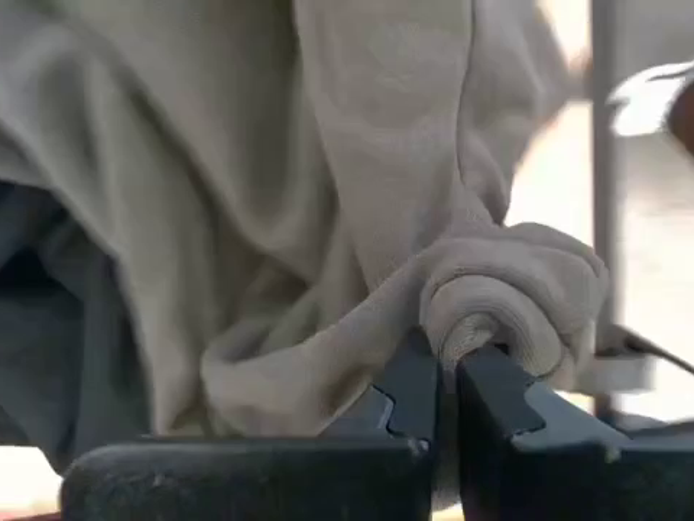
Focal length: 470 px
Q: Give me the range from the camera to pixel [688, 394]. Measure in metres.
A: About 0.316 metres
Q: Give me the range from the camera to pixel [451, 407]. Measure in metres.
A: About 0.081 metres
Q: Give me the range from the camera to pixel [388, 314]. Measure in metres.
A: About 0.108 metres
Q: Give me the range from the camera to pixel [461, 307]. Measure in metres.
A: About 0.093 metres
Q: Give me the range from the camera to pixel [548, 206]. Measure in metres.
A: About 0.290 metres
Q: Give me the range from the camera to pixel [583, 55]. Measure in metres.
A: About 0.269 metres
